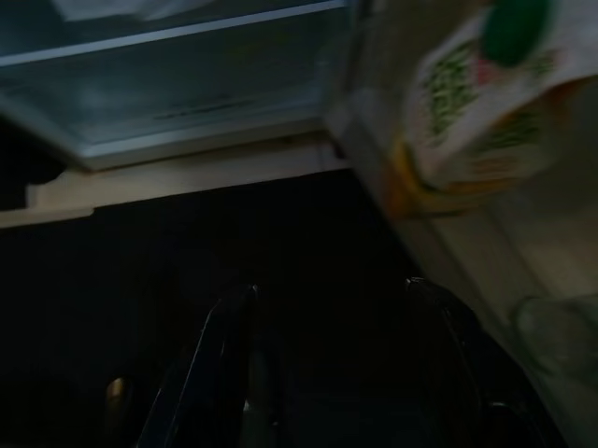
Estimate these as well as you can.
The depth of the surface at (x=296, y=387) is 22.7 inches.
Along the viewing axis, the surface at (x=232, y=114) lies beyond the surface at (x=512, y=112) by 16.7 inches.
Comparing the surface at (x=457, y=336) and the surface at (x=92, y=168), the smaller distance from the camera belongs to the surface at (x=457, y=336).
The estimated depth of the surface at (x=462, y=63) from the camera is 7.2 inches.
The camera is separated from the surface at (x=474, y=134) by 7.2 inches.
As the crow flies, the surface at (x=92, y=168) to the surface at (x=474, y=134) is 25.0 inches.
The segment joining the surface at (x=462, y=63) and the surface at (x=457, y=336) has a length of 6.0 inches.
